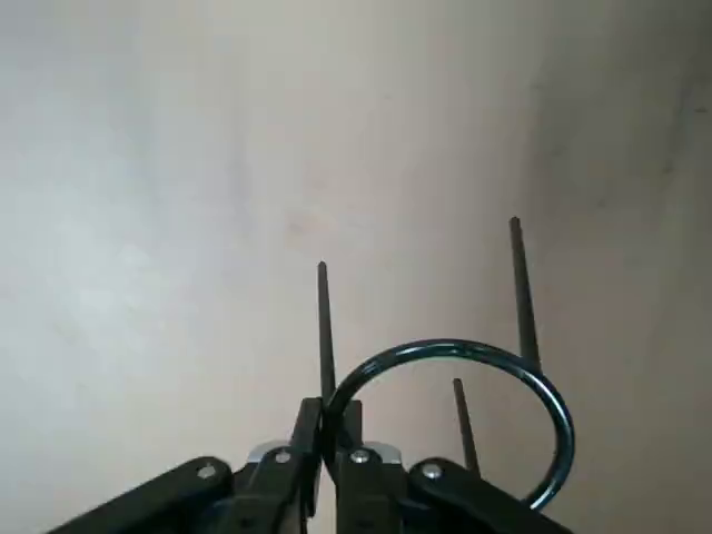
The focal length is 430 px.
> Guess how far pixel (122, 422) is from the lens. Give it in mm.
approximately 380mm
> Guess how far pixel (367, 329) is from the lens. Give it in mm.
approximately 352mm
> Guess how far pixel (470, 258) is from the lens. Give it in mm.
approximately 334mm
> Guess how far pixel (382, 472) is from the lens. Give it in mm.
approximately 102mm
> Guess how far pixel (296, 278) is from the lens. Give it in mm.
approximately 340mm
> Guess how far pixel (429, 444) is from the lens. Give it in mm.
approximately 385mm
